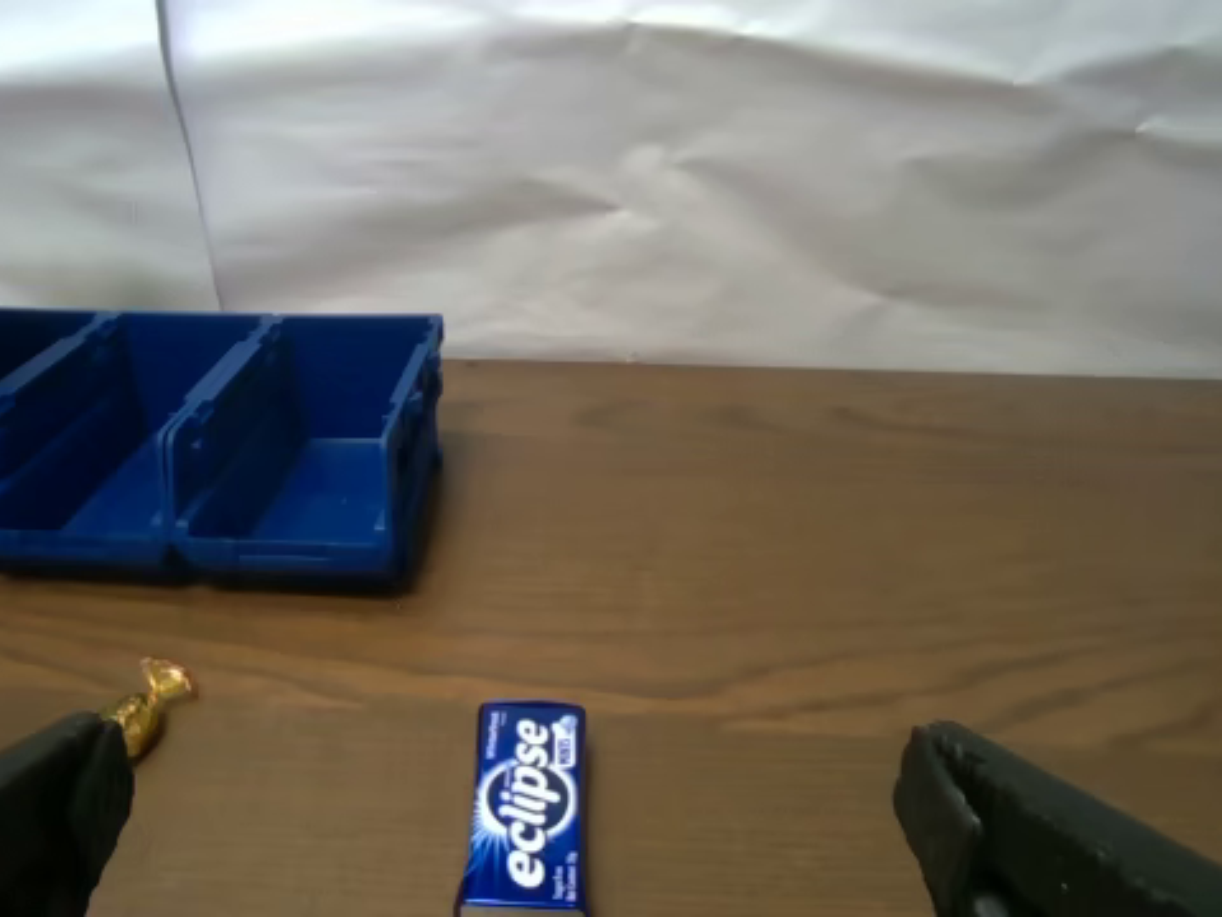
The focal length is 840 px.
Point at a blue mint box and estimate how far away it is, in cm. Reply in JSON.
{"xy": [528, 841], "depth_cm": 25.1}
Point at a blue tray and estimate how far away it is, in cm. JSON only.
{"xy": [164, 441], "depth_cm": 36.3}
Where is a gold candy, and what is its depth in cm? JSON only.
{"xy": [171, 686], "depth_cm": 32.6}
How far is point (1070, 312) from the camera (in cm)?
58.1
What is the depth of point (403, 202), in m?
0.573
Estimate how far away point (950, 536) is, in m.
0.429
